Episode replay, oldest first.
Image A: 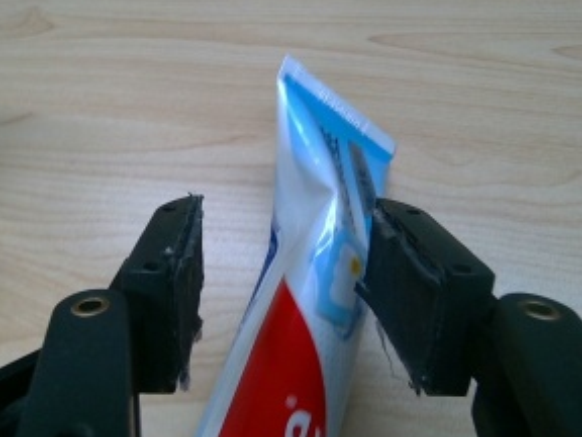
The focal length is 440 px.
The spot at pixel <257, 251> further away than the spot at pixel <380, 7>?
No

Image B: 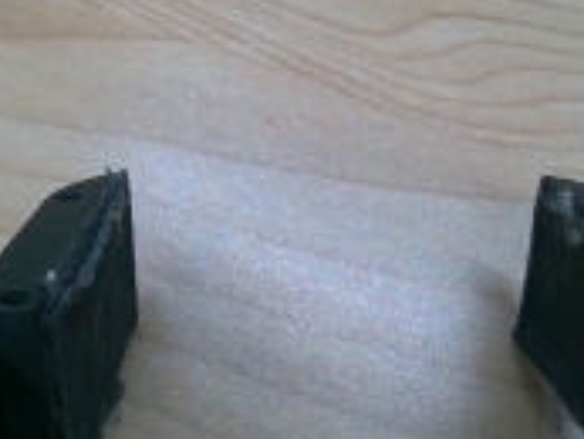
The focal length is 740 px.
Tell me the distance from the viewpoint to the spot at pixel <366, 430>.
101 mm

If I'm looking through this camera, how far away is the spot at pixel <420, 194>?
118 mm

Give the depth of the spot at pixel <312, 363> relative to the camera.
105 mm

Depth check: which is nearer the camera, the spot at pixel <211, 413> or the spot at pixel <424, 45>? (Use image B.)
The spot at pixel <211, 413>

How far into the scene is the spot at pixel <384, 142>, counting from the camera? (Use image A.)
170 mm

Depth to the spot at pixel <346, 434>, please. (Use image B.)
100 mm

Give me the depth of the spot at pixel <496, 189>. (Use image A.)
164 mm

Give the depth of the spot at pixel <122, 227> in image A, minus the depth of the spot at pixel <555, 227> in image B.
81 mm

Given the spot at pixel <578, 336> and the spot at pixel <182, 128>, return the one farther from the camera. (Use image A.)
The spot at pixel <182, 128>

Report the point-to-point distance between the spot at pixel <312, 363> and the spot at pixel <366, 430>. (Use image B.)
12 mm

